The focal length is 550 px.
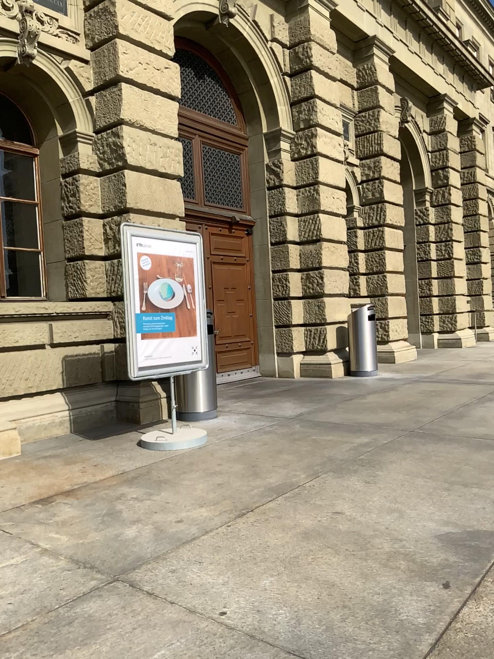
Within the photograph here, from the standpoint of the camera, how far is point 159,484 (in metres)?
3.92

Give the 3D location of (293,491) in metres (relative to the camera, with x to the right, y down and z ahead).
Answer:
(0.31, 1.11, 3.60)

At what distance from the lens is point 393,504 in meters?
3.21

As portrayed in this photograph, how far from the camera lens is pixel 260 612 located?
219cm

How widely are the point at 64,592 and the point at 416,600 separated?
1.51 m

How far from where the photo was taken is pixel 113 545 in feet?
9.46

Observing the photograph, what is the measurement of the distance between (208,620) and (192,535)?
2.75 ft

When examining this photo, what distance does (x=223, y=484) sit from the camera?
386 cm

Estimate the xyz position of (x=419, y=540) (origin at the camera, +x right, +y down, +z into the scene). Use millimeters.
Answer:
(860, 1082, 2723)

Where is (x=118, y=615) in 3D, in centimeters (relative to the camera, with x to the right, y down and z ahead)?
(-52, 119, 223)

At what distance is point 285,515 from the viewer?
320 cm

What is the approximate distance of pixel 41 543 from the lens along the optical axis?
9.59ft

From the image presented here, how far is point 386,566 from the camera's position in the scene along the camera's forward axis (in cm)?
249

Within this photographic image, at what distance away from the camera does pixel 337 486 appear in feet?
11.9
